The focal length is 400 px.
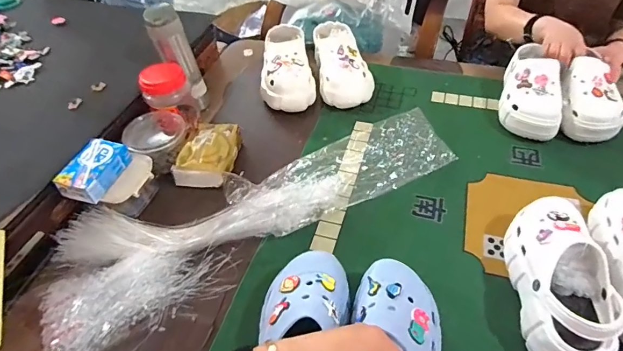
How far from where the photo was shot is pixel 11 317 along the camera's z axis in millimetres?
613

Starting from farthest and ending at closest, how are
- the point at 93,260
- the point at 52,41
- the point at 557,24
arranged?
1. the point at 52,41
2. the point at 557,24
3. the point at 93,260

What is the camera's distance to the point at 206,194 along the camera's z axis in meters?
0.763

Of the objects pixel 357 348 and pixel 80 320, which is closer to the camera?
pixel 357 348

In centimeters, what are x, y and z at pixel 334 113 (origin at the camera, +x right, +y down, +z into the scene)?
(5.3, -13.8, 89.2)

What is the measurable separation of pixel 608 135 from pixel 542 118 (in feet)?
0.416

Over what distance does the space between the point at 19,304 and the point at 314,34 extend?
795mm

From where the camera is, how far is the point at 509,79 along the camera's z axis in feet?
2.746

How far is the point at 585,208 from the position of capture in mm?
675

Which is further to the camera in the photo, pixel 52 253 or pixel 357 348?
pixel 52 253

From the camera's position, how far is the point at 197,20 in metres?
0.999

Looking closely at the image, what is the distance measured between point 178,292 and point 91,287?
0.128 metres

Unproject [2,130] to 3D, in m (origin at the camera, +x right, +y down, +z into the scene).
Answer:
(-0.559, -0.083, 0.750)

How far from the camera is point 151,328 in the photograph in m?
0.583

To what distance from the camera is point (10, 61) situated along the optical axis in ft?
2.910

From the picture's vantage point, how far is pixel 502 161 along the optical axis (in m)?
0.763

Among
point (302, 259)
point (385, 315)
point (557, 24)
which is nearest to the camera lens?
point (385, 315)

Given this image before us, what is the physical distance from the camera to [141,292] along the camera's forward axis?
612mm

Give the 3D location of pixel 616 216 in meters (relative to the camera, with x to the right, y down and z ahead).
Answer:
(0.450, 0.060, 0.578)

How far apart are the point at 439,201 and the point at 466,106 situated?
0.300 m

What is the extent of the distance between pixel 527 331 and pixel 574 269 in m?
0.103

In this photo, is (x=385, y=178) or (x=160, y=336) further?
(x=385, y=178)

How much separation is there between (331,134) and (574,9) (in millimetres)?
716
